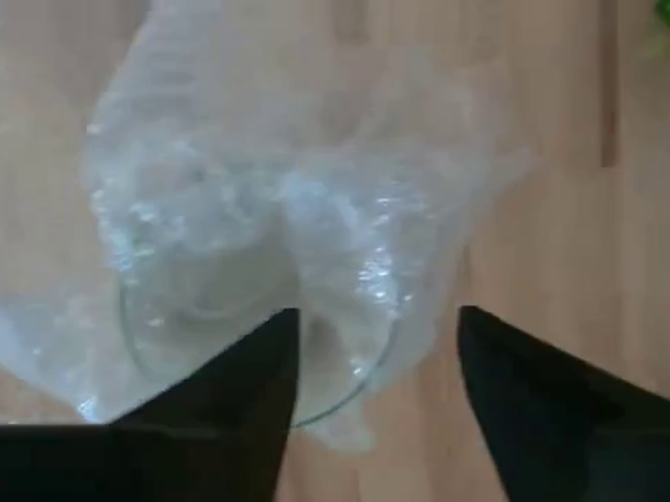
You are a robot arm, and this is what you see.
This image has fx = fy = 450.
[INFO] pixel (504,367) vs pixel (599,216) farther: pixel (599,216)
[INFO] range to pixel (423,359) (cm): 25.2
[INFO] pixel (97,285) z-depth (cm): 22.8
